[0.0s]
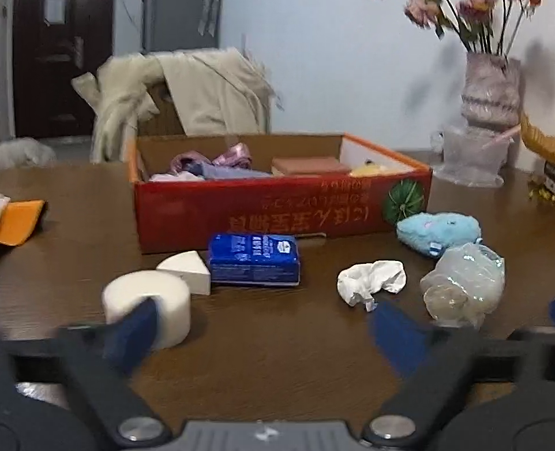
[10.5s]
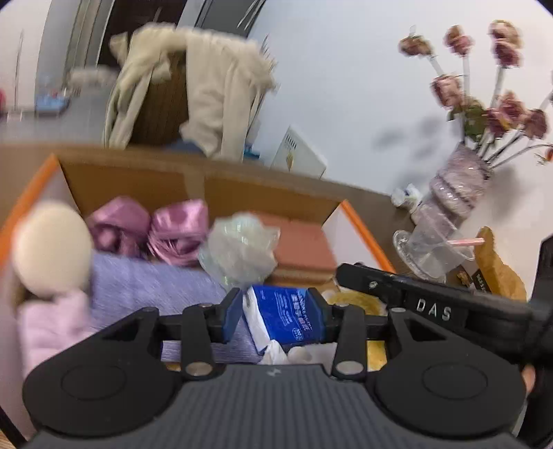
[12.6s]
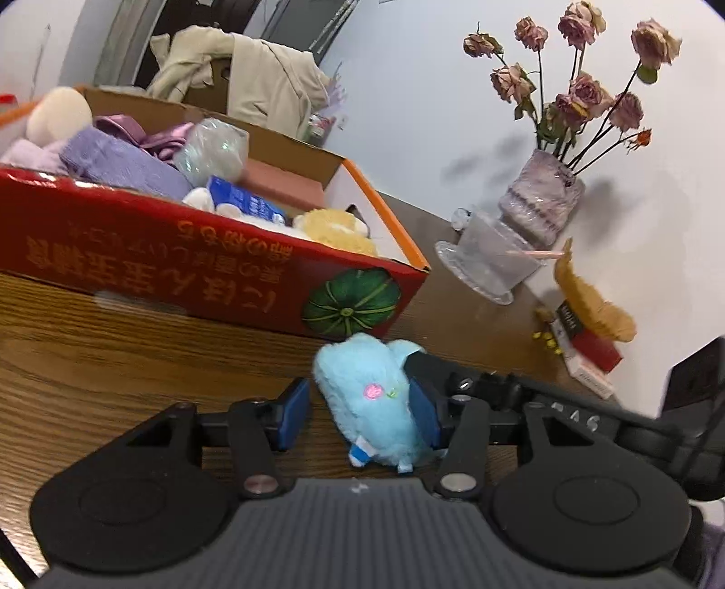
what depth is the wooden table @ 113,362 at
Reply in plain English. The camera is 12.9 cm from the wooden table @ 113,362.
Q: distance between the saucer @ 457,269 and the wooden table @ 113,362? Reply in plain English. It comes to 42.3 cm.
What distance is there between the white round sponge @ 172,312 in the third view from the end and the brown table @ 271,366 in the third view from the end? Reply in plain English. It's about 7.1 cm.
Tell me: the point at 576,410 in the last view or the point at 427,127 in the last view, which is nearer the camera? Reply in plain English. The point at 576,410 in the last view is the nearer one.
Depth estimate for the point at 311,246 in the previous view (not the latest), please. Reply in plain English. It's roughly 28.1 cm from the lens.
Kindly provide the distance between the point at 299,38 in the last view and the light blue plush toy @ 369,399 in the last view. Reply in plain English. I'd say 293.9 cm.
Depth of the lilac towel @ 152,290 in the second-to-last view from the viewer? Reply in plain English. The lilac towel @ 152,290 in the second-to-last view sits about 14.9 cm away.
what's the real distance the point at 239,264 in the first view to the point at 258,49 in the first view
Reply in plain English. About 216.6 cm, straight-line.
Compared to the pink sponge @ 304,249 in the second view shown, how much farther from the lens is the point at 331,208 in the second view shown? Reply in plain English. Roughly 4.5 cm farther from the camera.
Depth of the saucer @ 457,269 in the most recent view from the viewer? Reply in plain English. 45.9 cm, roughly.
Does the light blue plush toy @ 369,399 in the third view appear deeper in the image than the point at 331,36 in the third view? no
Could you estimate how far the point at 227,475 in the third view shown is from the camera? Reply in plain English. It's roughly 12.0 cm from the lens.
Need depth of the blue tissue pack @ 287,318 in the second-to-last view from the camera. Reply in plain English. Somewhere near 19.1 cm.
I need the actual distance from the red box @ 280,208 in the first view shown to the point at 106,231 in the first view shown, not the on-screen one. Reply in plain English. Approximately 18.6 cm.
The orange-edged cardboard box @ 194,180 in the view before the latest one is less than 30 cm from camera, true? yes
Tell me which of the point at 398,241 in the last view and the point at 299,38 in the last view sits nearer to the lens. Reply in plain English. Should be the point at 398,241 in the last view.
